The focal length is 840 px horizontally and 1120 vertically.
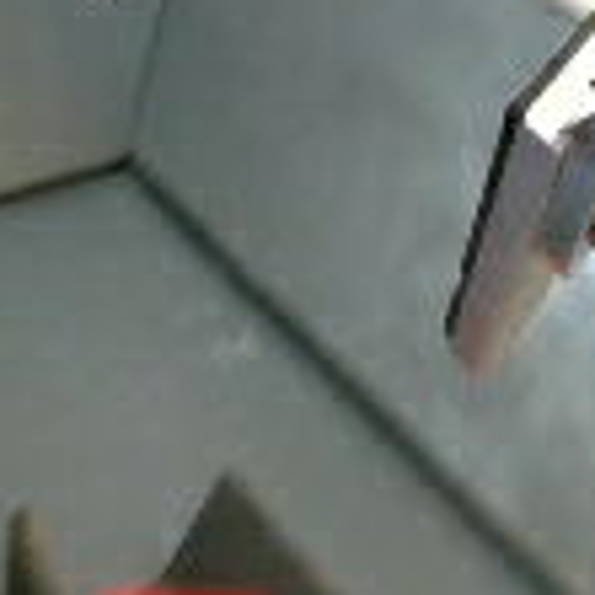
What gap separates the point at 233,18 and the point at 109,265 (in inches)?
6.01

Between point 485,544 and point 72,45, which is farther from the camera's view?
point 72,45

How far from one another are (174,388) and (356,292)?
0.108 m

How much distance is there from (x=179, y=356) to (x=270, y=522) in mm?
124

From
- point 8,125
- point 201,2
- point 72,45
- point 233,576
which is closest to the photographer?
point 233,576

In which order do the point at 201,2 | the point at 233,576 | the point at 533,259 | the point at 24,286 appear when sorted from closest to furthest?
the point at 533,259 → the point at 233,576 → the point at 24,286 → the point at 201,2

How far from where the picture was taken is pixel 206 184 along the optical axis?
0.497 m

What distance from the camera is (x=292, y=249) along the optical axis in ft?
1.540

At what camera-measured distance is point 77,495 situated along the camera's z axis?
345mm

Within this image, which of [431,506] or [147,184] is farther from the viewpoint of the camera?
[147,184]

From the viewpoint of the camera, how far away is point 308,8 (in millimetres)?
517

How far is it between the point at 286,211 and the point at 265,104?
0.058 m

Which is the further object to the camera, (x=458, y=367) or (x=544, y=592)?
(x=458, y=367)

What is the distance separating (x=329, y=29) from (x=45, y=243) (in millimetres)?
194

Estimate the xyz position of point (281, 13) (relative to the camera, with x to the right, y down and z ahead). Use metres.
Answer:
(-0.010, -0.133, 0.521)

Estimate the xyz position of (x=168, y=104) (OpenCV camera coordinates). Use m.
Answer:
(-0.081, -0.091, 0.522)

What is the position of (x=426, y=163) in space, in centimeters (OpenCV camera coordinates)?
(6.9, -5.5, 46.5)

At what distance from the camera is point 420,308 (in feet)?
1.446

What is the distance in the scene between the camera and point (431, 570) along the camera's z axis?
38.3 centimetres

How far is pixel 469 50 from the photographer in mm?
480

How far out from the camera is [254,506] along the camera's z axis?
32.2cm

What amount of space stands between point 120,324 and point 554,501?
21.9 cm

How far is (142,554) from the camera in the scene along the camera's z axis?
337mm
